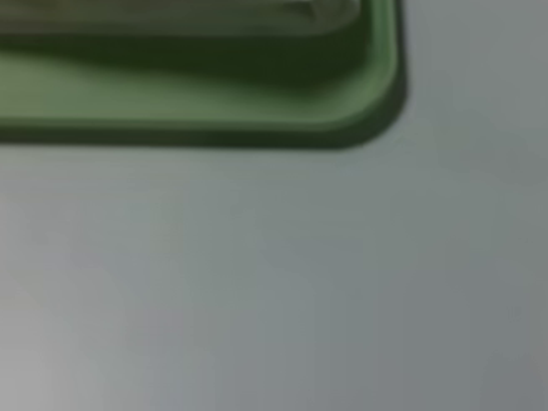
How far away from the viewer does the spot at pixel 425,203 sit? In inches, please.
16.0 in.
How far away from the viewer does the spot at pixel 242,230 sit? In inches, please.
15.9 in.
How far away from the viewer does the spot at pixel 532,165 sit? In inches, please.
16.0 in.
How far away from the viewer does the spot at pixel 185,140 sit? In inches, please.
16.7 in.
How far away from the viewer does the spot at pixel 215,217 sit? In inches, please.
16.0 in.
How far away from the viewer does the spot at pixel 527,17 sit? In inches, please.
17.3 in.
